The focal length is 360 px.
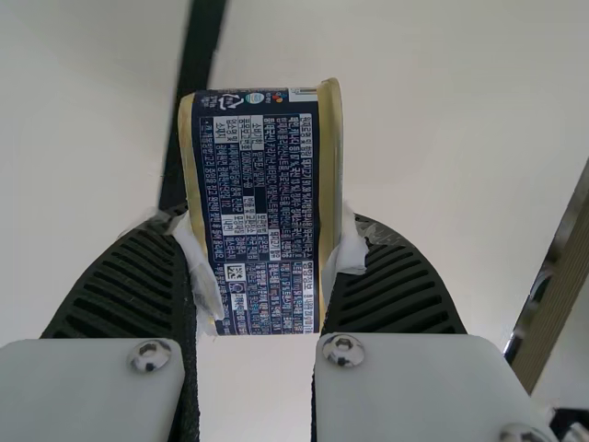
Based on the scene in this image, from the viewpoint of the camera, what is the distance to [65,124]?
0.202 meters

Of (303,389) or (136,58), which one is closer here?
(136,58)

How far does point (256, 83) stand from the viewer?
22.0 cm

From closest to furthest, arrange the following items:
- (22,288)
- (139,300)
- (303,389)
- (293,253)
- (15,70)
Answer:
1. (139,300)
2. (293,253)
3. (15,70)
4. (22,288)
5. (303,389)

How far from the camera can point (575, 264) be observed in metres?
0.333

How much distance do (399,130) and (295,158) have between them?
17.5cm

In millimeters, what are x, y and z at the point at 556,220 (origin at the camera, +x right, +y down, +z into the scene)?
(226, 0, 310)

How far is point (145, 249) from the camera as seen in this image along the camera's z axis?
0.098 meters

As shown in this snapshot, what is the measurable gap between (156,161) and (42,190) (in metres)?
0.066

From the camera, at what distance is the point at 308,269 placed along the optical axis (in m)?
0.112

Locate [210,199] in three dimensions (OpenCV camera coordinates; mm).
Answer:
(-24, -6, 104)

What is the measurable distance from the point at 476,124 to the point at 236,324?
23.7 cm

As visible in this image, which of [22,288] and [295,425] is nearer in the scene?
[22,288]

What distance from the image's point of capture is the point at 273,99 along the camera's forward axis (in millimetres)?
96

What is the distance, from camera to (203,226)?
0.107 m

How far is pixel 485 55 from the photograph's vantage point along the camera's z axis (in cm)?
25.2

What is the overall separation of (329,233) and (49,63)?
0.187m
